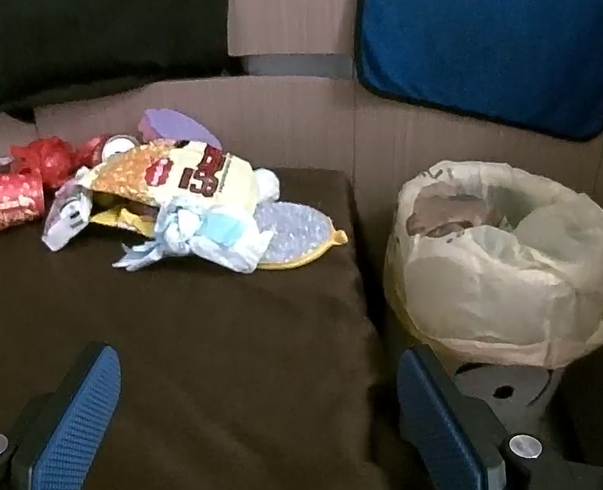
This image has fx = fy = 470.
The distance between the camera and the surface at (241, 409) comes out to 27.6 cm.
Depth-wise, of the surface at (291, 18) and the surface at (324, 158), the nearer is the surface at (291, 18).
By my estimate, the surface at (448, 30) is 48.7 cm from the camera.
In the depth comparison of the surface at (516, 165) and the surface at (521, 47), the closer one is the surface at (521, 47).
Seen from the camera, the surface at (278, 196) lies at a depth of 51.2 cm.
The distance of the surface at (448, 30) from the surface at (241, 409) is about 45.4 cm.
